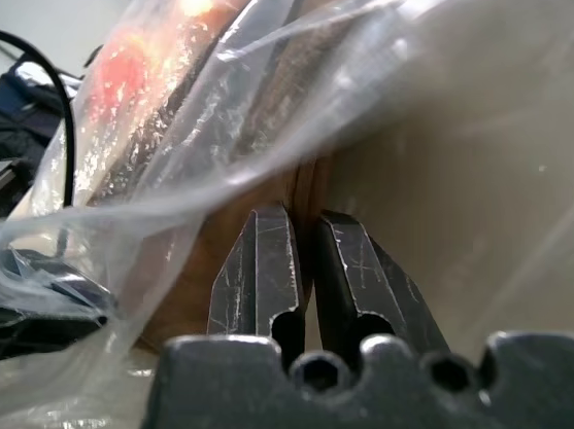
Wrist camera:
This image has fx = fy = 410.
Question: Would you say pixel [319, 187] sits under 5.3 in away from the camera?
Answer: yes

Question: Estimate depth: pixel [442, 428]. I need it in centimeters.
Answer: about 4.3 cm

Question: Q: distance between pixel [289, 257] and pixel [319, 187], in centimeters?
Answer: about 2.7 cm

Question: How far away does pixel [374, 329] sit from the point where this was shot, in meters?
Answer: about 0.066 m

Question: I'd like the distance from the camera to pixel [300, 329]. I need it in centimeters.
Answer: about 6.6 cm

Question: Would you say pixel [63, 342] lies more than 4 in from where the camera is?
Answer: yes

